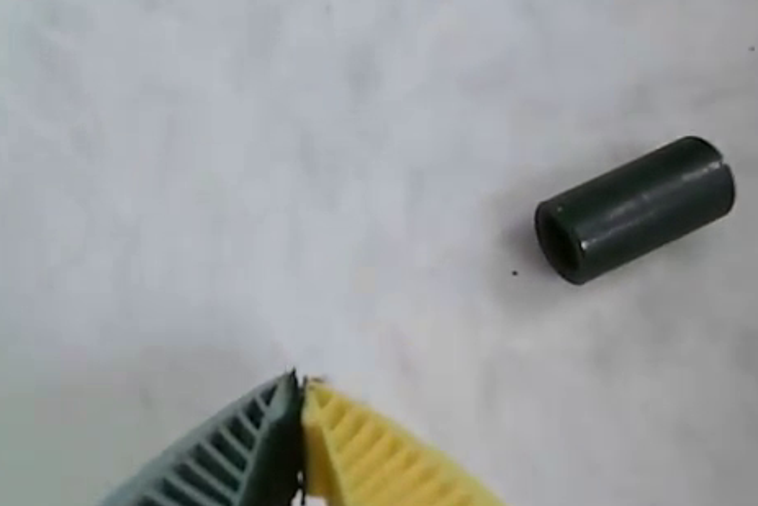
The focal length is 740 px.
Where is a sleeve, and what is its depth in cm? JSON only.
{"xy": [637, 212], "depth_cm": 14.5}
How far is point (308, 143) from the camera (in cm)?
15.8
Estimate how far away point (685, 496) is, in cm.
14.7
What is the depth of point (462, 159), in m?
0.158
